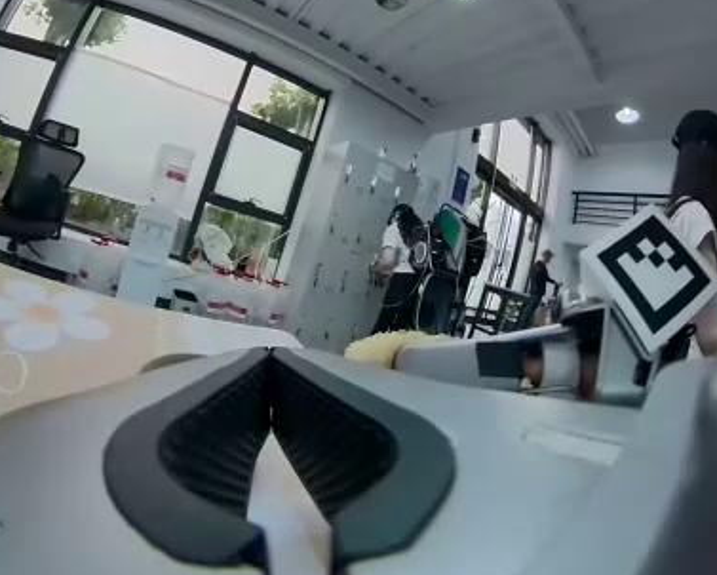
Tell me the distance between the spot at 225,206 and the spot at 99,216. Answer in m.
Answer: 1.19 metres.
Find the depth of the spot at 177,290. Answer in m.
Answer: 1.99 metres.
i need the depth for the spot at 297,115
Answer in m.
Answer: 2.59 metres.
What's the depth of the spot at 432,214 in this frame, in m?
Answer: 3.43 metres.
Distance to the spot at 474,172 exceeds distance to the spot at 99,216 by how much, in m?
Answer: 2.27 metres.
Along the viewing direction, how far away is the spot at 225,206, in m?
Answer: 2.42 metres.
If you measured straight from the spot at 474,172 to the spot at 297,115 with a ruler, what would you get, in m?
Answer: 2.77 metres.
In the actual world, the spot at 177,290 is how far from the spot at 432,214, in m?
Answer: 2.87 metres.
